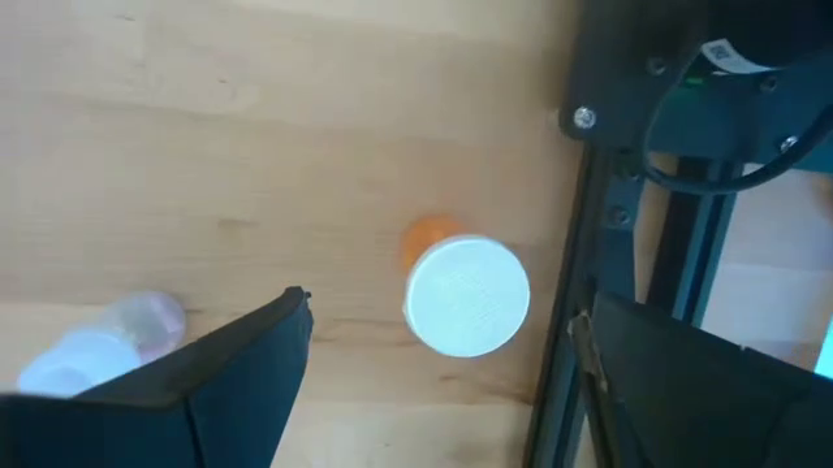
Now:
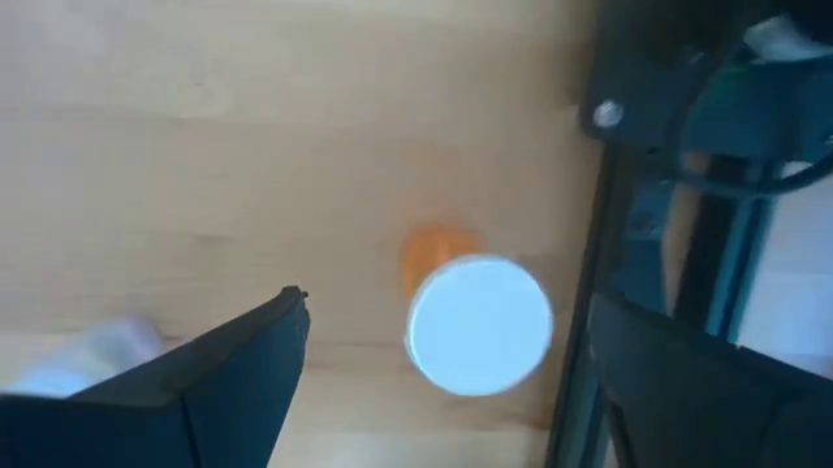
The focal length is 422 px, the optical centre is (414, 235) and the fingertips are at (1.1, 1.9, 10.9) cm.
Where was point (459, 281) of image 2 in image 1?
[450, 258]
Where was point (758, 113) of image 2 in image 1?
[717, 120]
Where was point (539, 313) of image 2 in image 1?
[520, 289]
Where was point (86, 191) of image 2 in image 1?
[121, 178]
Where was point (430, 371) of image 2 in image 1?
[425, 334]
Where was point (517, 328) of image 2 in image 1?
[499, 299]
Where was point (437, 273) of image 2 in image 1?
[431, 251]
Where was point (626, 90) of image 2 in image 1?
[599, 96]
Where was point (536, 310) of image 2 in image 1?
[517, 285]
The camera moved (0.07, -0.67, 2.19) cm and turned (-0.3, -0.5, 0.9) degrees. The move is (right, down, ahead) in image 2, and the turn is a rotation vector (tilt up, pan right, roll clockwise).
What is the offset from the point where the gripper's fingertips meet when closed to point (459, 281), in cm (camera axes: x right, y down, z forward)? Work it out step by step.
Same point in image 1: (450, 258)
Lens distortion: small
Without the rotation = (450, 258) rotated by (0.3, 0.5, -0.9) degrees = (454, 255)
Shift in y = 255 - 281 = -26 px
Pixels from centre = 255 - 235 = 20 px
Depth = (focal length · move down - pixels from centre · move ahead) / shift = (422 · (-0.67) - 20 · 2.19) / (-26) = (-282.74 - 43.8) / (-26) = -326.54 / (-26) = 12.6 cm
Right of the camera = (x - centre x) · depth / focal length = (459 - 414) · 12.6 / 422 = 1.3 cm
Down from the camera = (y - centre y) · depth / focal length = (281 - 235) · 12.6 / 422 = 1.4 cm
From the fingertips = (right, down, depth) - fingertips = (1.3, 1.4, 12.6) - (1.1, 1.9, 10.9) = (0.2, -0.5, 1.7) cm
Between the fingers? no
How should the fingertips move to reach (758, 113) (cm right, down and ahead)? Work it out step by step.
Same point in image 1: (717, 120)
Lens distortion: small
Without the rotation = (717, 120) rotated by (0.3, 0.5, -0.9) degrees = (721, 112)
Shift in x = 721 - 758 = -37 px
Pixels from centre = 721 - 414 = 307 px
Depth = (focal length · move right - pixels from centre · move ahead) / shift = (422 · 0.07 - 307 · 2.19) / (-37) = (29.54 - 672.33) / (-37) = -642.79 / (-37) = 17.4 cm
Right of the camera ≈ 14.4 cm
Down from the camera ≈ -5.1 cm
From the fingertips = (right, down, depth) - fingertips = (14.4, -5.1, 17.4) - (1.1, 1.9, 10.9) = (13.3, -7.0, 6.5) cm
Between the fingers? no
